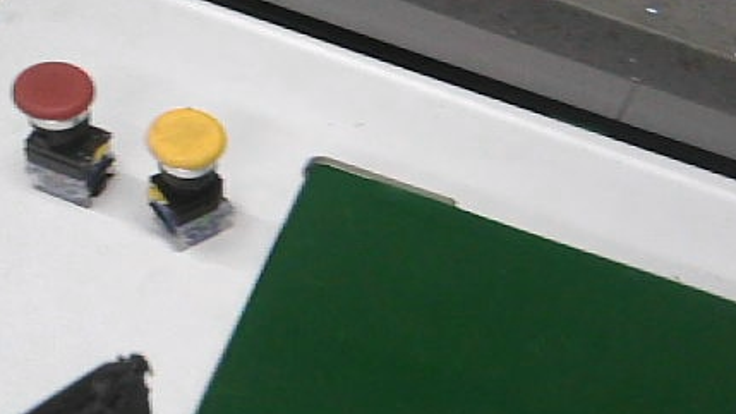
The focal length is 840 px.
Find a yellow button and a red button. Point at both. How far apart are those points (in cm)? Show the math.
Yellow button: pixel (186, 136), depth ≈ 41.8 cm
Red button: pixel (52, 91), depth ≈ 41.8 cm
Offset in the image plane ≈ 6.9 cm
Depth offset = 41.8 - 41.8 = 0.0 cm
Straight-line distance = √(offset in the image plane² + depth offset²) = √(6.9² + 0.0²) = 6.9 cm
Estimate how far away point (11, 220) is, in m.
0.45
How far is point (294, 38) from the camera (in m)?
0.58
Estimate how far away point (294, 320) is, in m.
0.38
